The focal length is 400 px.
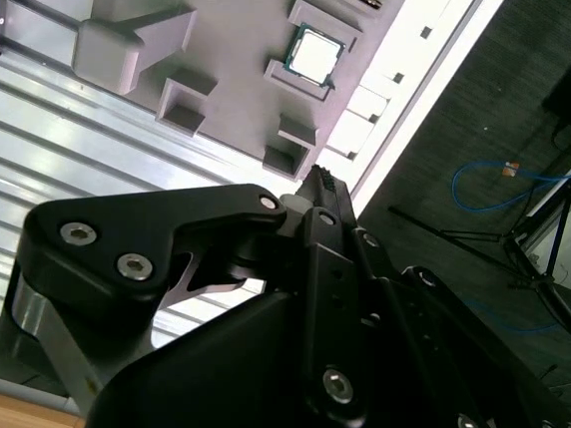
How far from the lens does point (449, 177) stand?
4.269 feet

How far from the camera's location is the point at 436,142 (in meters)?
1.240

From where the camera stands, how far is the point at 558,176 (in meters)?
1.279

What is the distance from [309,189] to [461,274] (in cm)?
152.7

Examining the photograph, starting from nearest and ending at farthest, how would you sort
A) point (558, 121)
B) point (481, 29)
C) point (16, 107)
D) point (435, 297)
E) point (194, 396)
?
point (194, 396) < point (435, 297) < point (481, 29) < point (16, 107) < point (558, 121)

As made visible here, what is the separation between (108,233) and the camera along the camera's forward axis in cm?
8.1

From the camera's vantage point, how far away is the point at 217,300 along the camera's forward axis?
48.3 cm

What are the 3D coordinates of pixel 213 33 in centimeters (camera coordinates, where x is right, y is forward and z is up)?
(-5.8, 31.9, 14.5)

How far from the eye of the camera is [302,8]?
29.5cm

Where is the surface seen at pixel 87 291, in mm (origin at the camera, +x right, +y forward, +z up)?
(-36, 71, -14)

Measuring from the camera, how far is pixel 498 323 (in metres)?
1.631

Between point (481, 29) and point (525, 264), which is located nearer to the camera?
point (481, 29)

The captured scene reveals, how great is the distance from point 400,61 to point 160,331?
426mm

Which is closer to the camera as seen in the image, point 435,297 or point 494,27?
point 435,297

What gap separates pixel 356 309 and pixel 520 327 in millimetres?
1883

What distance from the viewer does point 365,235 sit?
13.0 cm

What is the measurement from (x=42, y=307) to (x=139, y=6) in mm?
305

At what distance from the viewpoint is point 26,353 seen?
86mm

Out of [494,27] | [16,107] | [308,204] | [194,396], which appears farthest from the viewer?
[494,27]

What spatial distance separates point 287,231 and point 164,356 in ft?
0.200

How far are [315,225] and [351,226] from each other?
0.071ft

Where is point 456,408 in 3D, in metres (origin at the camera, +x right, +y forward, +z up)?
(0.031, 0.070, -0.035)

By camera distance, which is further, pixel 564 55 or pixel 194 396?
pixel 564 55
